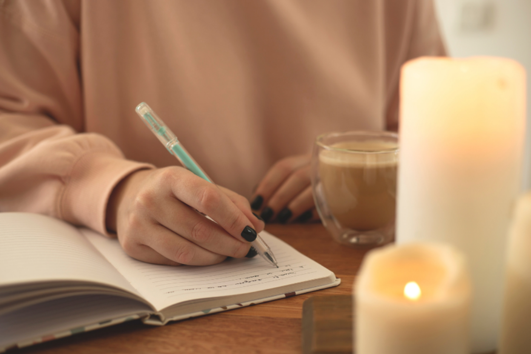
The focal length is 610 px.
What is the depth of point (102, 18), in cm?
54.1
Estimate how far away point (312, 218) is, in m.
0.496
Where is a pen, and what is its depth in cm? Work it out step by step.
Pixel: (189, 164)
Edges: (138, 105), (276, 266)
Size in the image = √((276 − 138)² + (266 − 105)²) = 212 px
Real size ≈ 14.5 cm
Distance from the camera = focal length × real size / size in the image = 610 × 14.5 / 212 = 41.7 cm
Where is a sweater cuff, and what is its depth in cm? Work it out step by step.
Pixel: (93, 188)
Edges: (69, 221), (118, 157)
Size in the image = √((118 − 69)² + (221 − 157)²) = 81 px
Real size ≈ 5.9 cm
Distance from the camera = focal length × real size / size in the image = 610 × 5.9 / 81 = 44.4 cm
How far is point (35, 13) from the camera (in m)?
0.517
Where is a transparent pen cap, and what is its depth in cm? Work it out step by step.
Pixel: (155, 124)
Edges: (138, 104), (171, 143)
Size in the image = √((171 − 138)² + (143 − 104)²) = 51 px
Real size ≈ 3.4 cm
Distance from the camera = focal length × real size / size in the image = 610 × 3.4 / 51 = 40.7 cm
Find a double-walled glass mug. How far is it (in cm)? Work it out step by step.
Pixel: (356, 185)
Edges: (351, 132), (361, 244)
Size in the image = √((361 − 351)² + (244 − 132)²) = 112 px
Real size ≈ 7.8 cm
Distance from the camera = focal length × real size / size in the image = 610 × 7.8 / 112 = 42.5 cm
